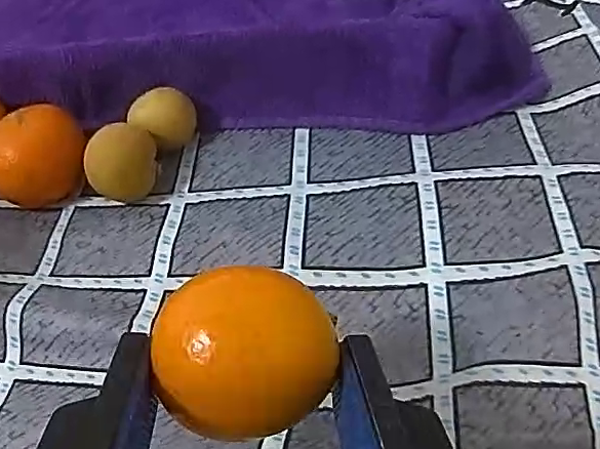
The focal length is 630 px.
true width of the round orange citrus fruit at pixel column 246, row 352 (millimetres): 32
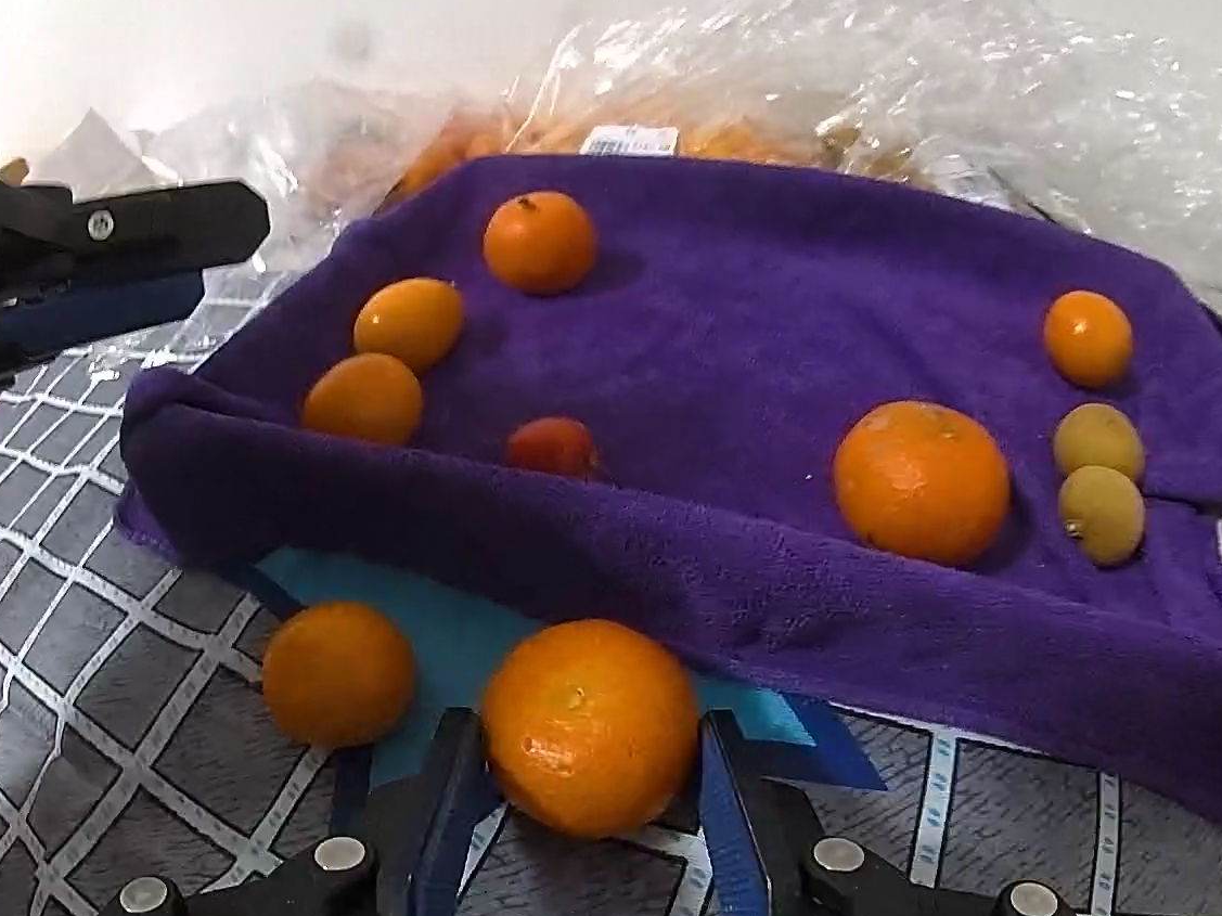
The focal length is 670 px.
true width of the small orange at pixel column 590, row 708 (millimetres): 37
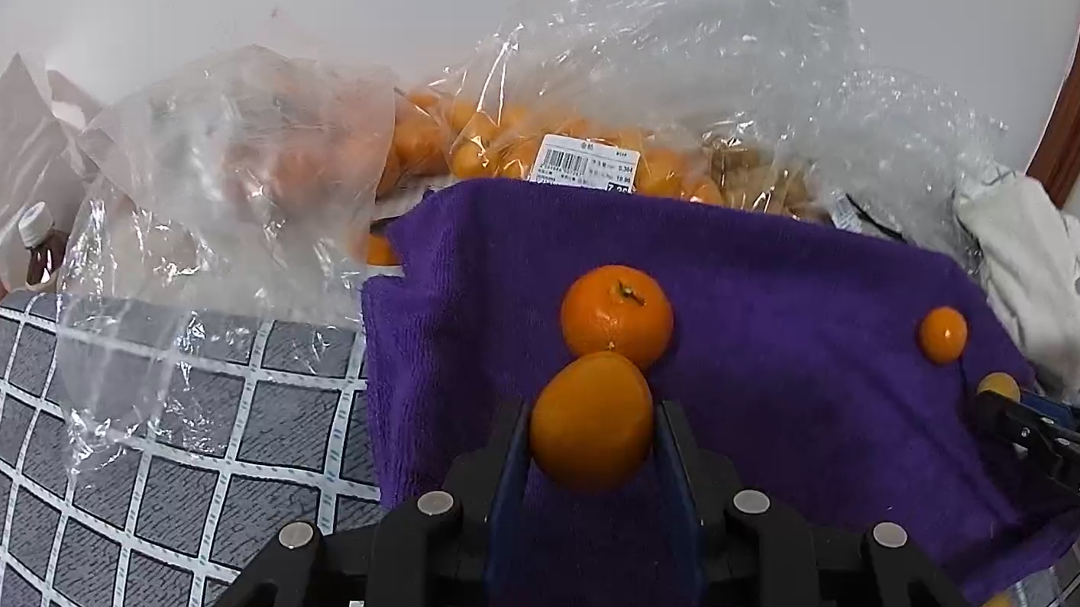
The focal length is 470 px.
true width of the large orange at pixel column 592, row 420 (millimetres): 29
